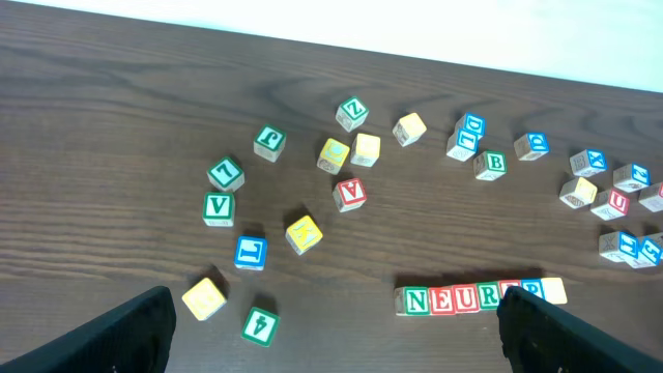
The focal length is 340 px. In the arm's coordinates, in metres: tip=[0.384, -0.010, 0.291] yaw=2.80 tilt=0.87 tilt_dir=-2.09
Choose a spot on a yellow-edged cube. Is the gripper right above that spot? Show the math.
Yellow-edged cube: at (335, 151)
Where the gripper would land: (276, 321)
Error right in the image ≈ 0.057 m
Error up in the image ≈ 0.195 m
Image right, in the arm's axes = (cos(yaw), sin(yaw)) = (cos(2.80), sin(2.80)) = (-0.942, 0.335)
Image up, in the arm's axes = (-sin(yaw), cos(yaw)) = (-0.335, -0.942)
Move = error right · image right + error up · image up = 0.057 · (-0.942, 0.335) + 0.195 · (-0.335, -0.942) = (-0.119, -0.165) m
New position = tip + move = (0.384, -0.010) + (-0.119, -0.165) = (0.265, -0.175) m
Distance to move = √((-0.119)² + (-0.165)²) = 0.203 m
Lined up (within 0.02 m)? 0.203 ≥ 0.02, so no
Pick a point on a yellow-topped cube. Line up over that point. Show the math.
Yellow-topped cube: at (203, 298)
Where the gripper would land: (276, 321)
Error right in the image ≈ -0.073 m
Error up in the image ≈ 0.020 m
Image right, in the arm's axes = (cos(yaw), sin(yaw)) = (cos(2.80), sin(2.80)) = (-0.942, 0.335)
Image up, in the arm's axes = (-sin(yaw), cos(yaw)) = (-0.335, -0.942)
Move = error right · image right + error up · image up = -0.073 · (-0.942, 0.335) + 0.020 · (-0.335, -0.942) = (0.062, -0.043) m
New position = tip + move = (0.384, -0.010) + (0.062, -0.043) = (0.446, -0.053) m
Distance to move = √(0.062² + (-0.043)²) = 0.075 m
Lined up before moving (within 0.02 m)? 0.075 ≥ 0.02, so no
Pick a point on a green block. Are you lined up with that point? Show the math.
Green block: at (487, 288)
Where the gripper would land: (276, 321)
Error right in the image ≈ 0.240 m
Error up in the image ≈ 0.038 m
Image right, in the arm's axes = (cos(yaw), sin(yaw)) = (cos(2.80), sin(2.80)) = (-0.942, 0.335)
Image up, in the arm's axes = (-sin(yaw), cos(yaw)) = (-0.335, -0.942)
Move = error right · image right + error up · image up = 0.240 · (-0.942, 0.335) + 0.038 · (-0.335, -0.942) = (-0.239, 0.045) m
New position = tip + move = (0.384, -0.010) + (-0.239, 0.045) = (0.145, 0.035) m
Distance to move = √((-0.239)² + 0.045²) = 0.243 m
Lined up (within 0.02 m)? 0.243 ≥ 0.02, so no
